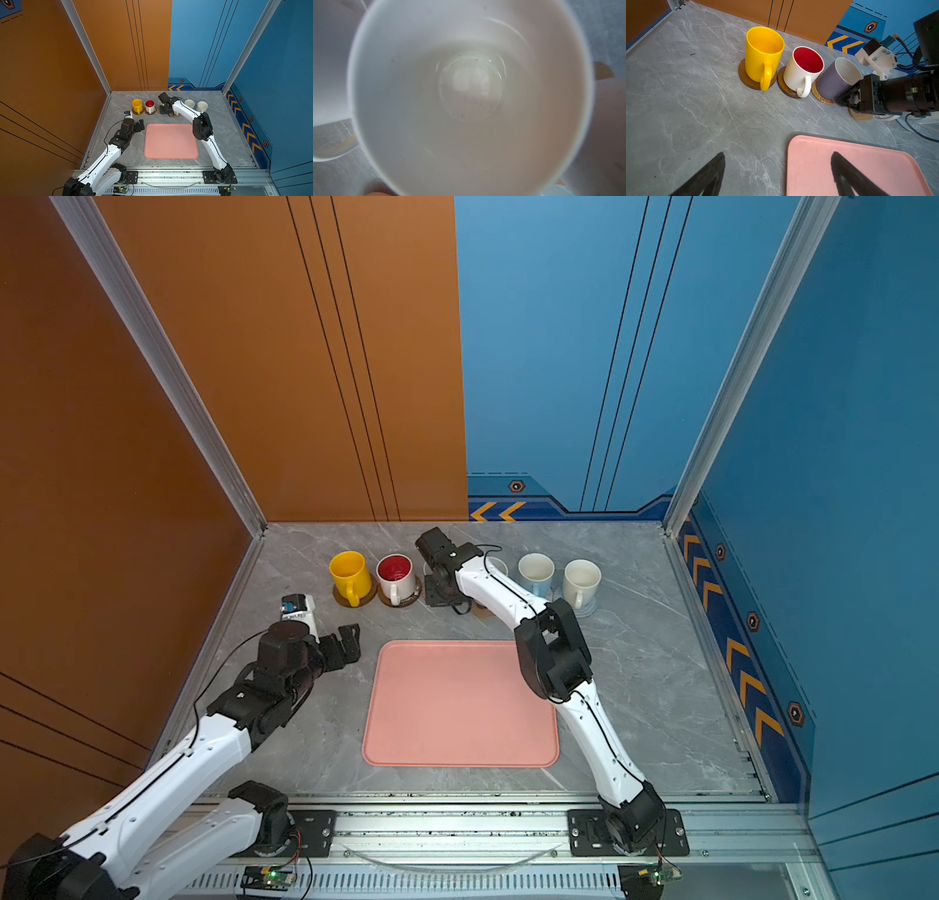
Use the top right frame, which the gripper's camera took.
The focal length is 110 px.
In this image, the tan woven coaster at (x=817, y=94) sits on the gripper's right.
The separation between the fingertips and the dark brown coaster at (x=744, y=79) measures 0.231 meters.
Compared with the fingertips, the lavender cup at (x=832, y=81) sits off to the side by 0.144 meters right.
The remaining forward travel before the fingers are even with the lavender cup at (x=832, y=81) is 0.207 meters.
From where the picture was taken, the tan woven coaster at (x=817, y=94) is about 0.340 meters away.
